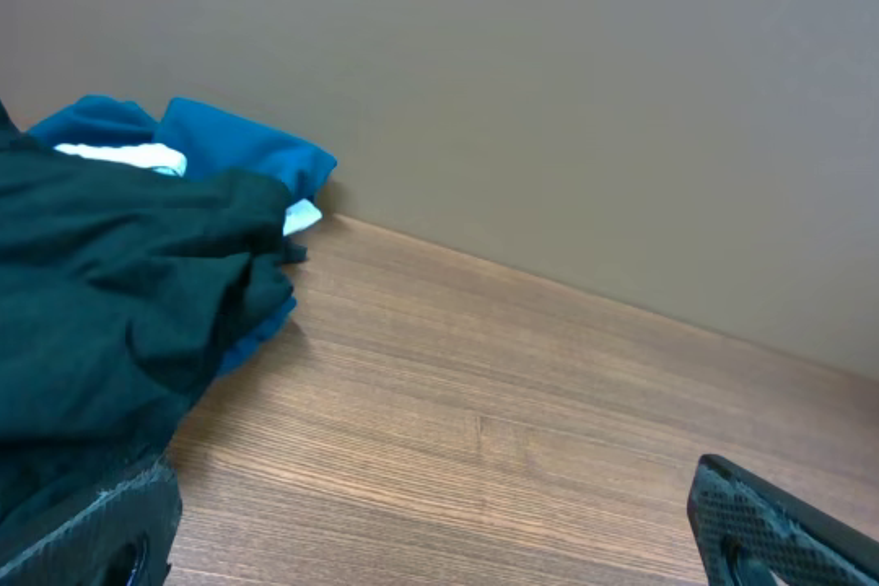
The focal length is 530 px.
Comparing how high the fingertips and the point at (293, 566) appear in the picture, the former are higher.
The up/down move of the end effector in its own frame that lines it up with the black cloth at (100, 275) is 4.9 cm down.
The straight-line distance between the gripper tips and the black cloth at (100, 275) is 28.2 cm.
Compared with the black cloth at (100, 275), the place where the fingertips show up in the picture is lower.
